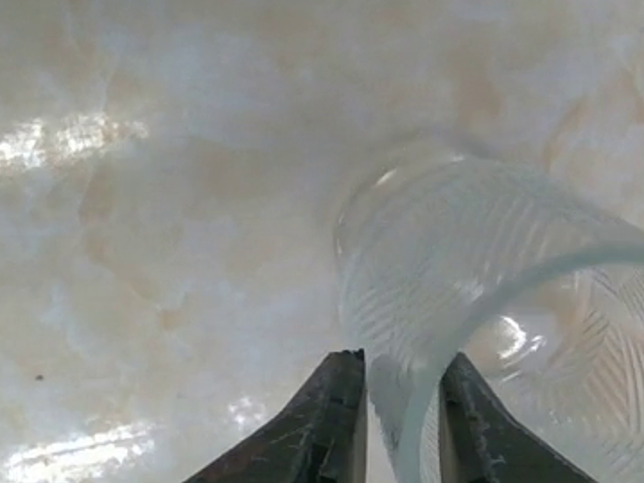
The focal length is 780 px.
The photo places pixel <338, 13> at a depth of 22 cm.
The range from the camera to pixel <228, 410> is 24 cm.
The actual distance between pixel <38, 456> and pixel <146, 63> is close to 12 cm.
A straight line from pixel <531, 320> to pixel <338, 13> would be 11 cm long.
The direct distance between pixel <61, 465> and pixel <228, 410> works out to 5 cm.
